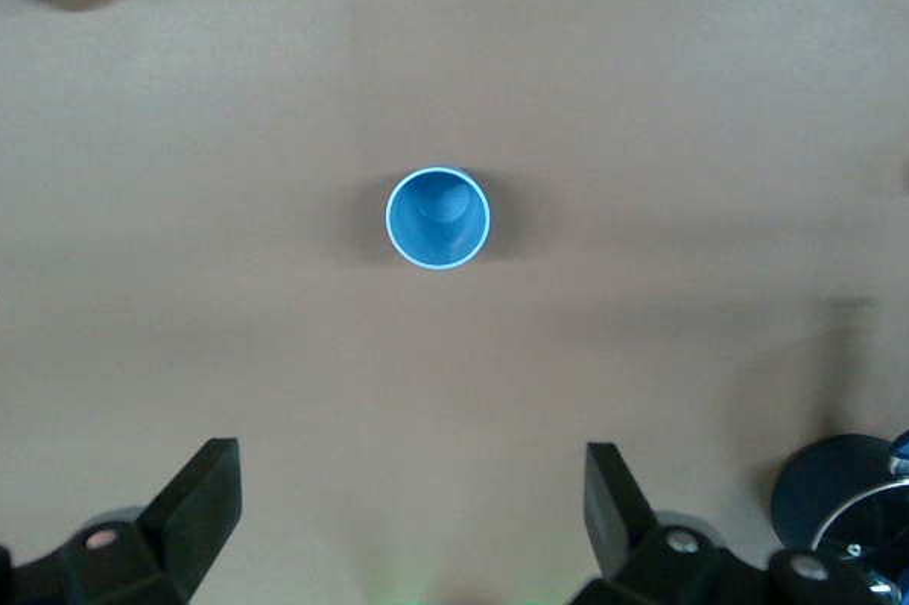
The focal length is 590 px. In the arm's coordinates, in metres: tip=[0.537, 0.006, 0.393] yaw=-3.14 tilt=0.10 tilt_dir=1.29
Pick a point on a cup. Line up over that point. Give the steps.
Cup: at (438, 210)
Where the gripper would land: (452, 218)
Gap right in the image ≈ -0.013 m
Gap up in the image ≈ 0.008 m
Image right, in the arm's axes = (cos(yaw), sin(yaw)) = (cos(-3.14), sin(-3.14)) = (-1.000, -0.002)
Image up, in the arm's axes = (-sin(yaw), cos(yaw)) = (0.002, -1.000)
Move = gap right × image right + gap up × image up = -0.013 × (-1.000, -0.002) + 0.008 × (0.002, -1.000) = (0.013, -0.008) m
Goal = tip + move = (0.537, 0.006) + (0.013, -0.008) = (0.550, -0.002) m
Length of the move = √(0.013² + (-0.008)²) = 0.015 m
Already lined up (within 0.02 m)? 0.015 < 0.02, so yes
